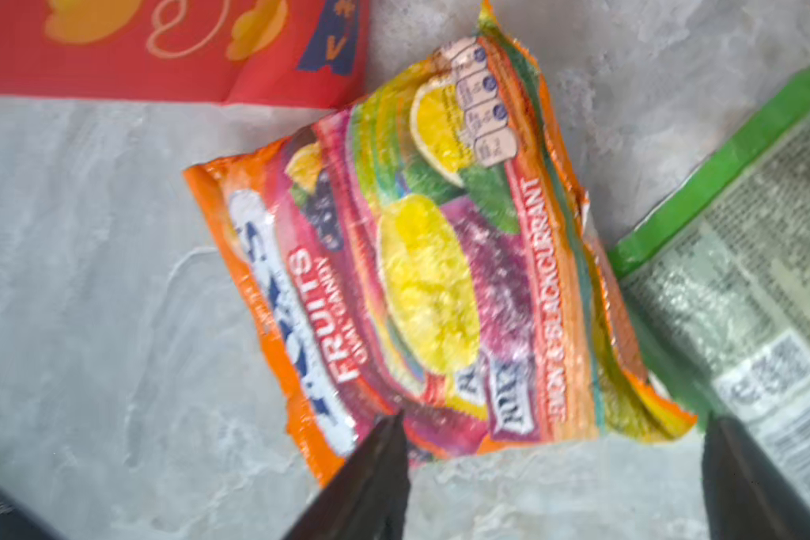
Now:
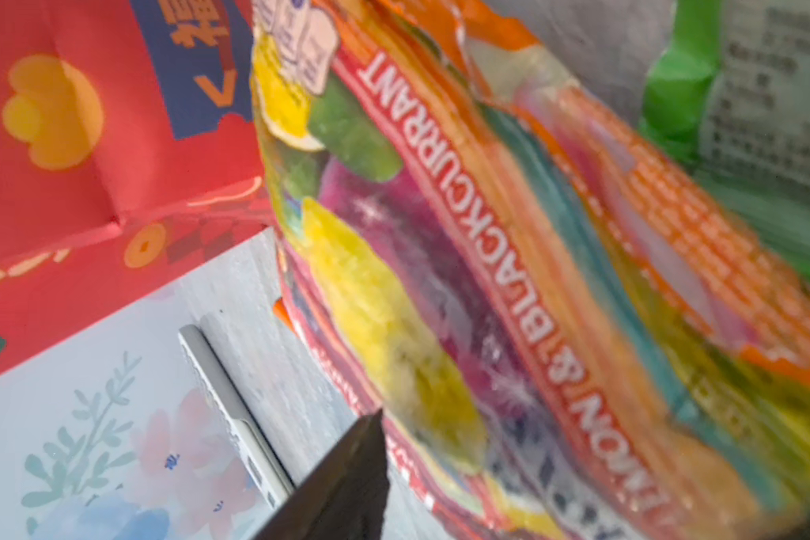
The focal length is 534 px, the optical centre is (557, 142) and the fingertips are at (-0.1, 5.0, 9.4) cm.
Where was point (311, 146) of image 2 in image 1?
[454, 180]
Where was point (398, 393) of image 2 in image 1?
[411, 318]
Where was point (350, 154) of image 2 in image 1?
[484, 204]
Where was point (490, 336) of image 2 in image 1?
[522, 325]
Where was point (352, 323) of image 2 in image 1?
[399, 268]
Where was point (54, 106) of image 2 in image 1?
[259, 23]
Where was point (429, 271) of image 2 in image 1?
[505, 284]
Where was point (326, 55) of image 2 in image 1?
[502, 154]
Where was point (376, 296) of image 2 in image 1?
[443, 270]
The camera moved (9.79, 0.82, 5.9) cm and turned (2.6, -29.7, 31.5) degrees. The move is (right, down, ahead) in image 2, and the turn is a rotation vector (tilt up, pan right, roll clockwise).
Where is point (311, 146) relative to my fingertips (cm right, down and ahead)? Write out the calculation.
Same point in image 1: (454, 180)
Lens distortion: small
With the camera's turn undone = (454, 180) rotated by (-2.6, 29.7, -31.5) degrees = (769, 178)
Disparity in x = 769 − 311 = 458 px
Pixels from centre = 769 − 557 = 212 px
Depth = (focal length × move right − pixels from centre × move ahead) / disparity = (534 × 9.79 − 212 × 5.9) / 458 = (5227.86 − 1250.8) / 458 = 3977.06 / 458 = 8.7 cm
Right of the camera = (x − centre x) × depth / focal length = (311 − 557) × 8.7 / 534 = -4.0 cm
Down from the camera = (y − centre y) × depth / focal length = (146 − 142) × 8.7 / 534 = 0.1 cm
From the fingertips = (right, down, depth) − fingertips = (-4.0, 0.1, 8.7) − (-0.1, 5.0, 9.4) = (-3.9, -4.9, -0.7) cm
If I closed now, would that point be between the fingertips? no
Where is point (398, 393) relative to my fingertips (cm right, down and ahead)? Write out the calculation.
Same point in image 1: (411, 318)
Lens distortion: small
With the camera's turn undone = (411, 318) rotated by (-2.6, 29.7, -31.5) degrees = (810, 328)
Disparity in x = 810 − 398 = 412 px
Pixels from centre = 810 − 557 = 253 px
Depth = (focal length × move right − pixels from centre × move ahead) / disparity = (534 × 9.79 − 253 × 5.9) / 412 = (5227.86 − 1492.7) / 412 = 3735.16 / 412 = 9.1 cm
Right of the camera ≈ -2.7 cm
Down from the camera ≈ 4.0 cm
From the fingertips = (right, down, depth) − fingertips = (-2.7, 4.0, 9.1) − (-0.1, 5.0, 9.4) = (-2.6, -1.0, -0.3) cm
If I closed now, would that point be between the fingertips? maybe
